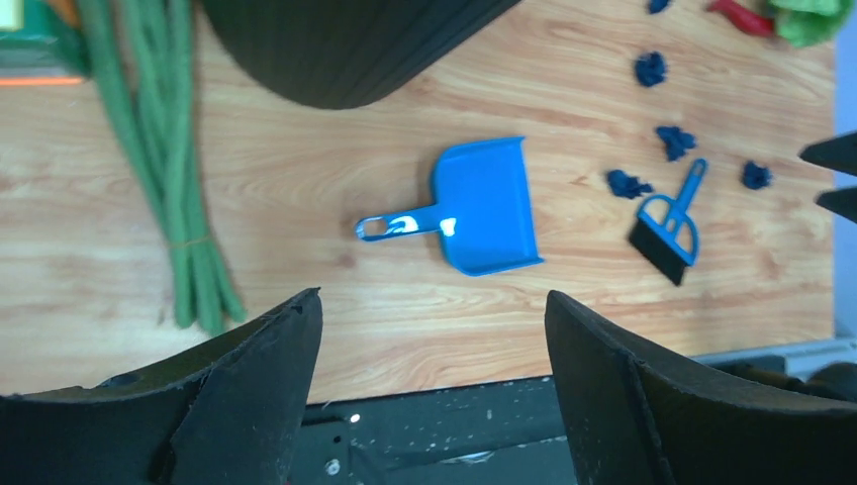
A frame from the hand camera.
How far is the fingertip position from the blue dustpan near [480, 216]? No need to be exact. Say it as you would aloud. eleven inches
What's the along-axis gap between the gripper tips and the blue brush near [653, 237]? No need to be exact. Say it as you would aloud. ten inches
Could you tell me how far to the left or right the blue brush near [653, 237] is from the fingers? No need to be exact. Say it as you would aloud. ten inches right
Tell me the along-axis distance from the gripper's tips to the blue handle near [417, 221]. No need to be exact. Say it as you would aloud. seven inches
